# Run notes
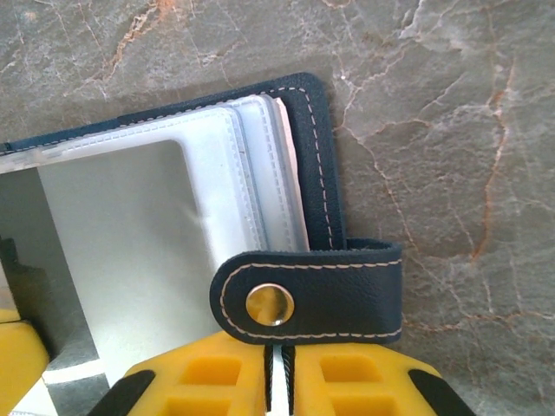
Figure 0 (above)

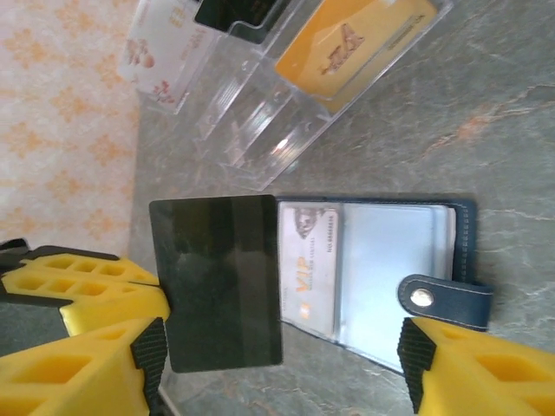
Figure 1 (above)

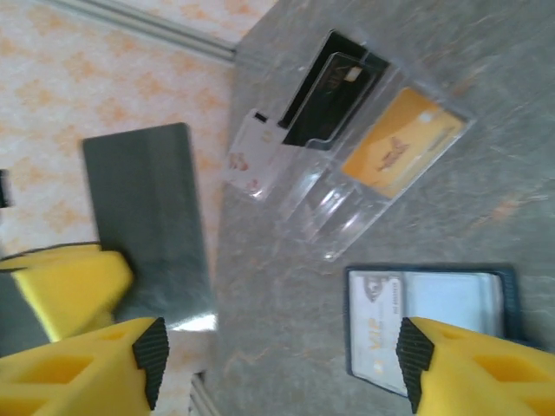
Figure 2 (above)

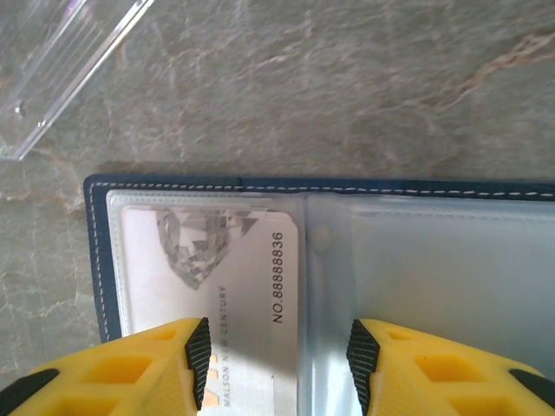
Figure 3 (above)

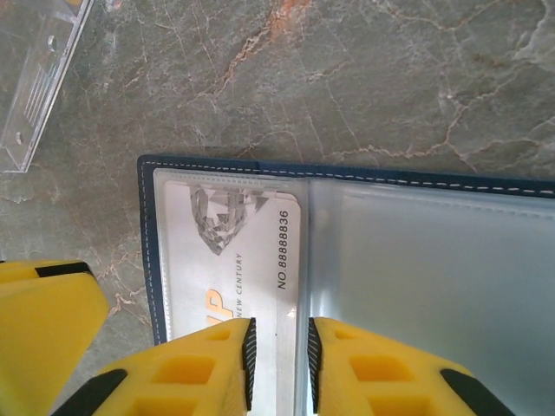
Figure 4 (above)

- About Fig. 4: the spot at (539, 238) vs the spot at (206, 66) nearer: spot at (539, 238)
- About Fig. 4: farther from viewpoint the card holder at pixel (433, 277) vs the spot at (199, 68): spot at (199, 68)
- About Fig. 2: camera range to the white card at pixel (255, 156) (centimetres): 35
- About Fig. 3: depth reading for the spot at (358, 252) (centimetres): 9
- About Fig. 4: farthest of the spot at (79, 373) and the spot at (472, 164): spot at (79, 373)
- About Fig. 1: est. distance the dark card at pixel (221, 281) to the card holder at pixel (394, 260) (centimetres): 10
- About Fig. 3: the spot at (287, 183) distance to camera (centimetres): 9
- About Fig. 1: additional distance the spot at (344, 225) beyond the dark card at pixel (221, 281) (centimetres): 8
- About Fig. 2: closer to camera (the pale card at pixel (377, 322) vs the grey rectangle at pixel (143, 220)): grey rectangle
